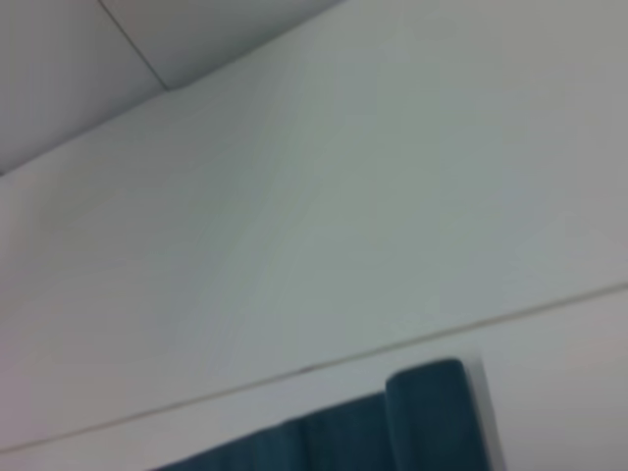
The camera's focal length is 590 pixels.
Q1. From the camera, how far is the spot at <53, 164>? Measure in cm. Use a full sentence.
A1. From the viewpoint of this photo, the spot at <53, 164> is 97.7 centimeters away.

Q2. From this vantage point, how far off is the spot at <129, 452>? Measure in cm. Use a full sentence.
A2. Seen from the camera, the spot at <129, 452> lies at a depth of 41.5 centimeters.

Q3. I want the one farther from the camera, the spot at <233, 208> or the spot at <280, 397>. Use a full sentence.
A3. In this photo, of the spot at <233, 208> and the spot at <280, 397>, the more distant one is the spot at <233, 208>.

Q4. I need to know: is the spot at <195, 311> nearer the camera than the spot at <106, 46> is? Answer yes or no.
A4. Yes.

Q5. how far away is the spot at <312, 447> from the camera in this shot
Measure in cm. Use a full sentence.
A5. The image puts the spot at <312, 447> at a depth of 33.8 centimeters.

